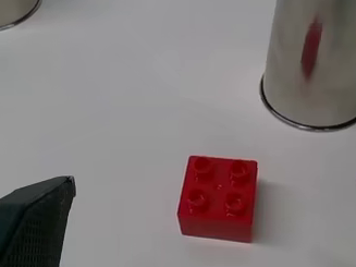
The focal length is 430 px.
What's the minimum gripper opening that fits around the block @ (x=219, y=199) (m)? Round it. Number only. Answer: 0.03
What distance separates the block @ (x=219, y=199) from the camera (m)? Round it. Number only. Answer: 0.17
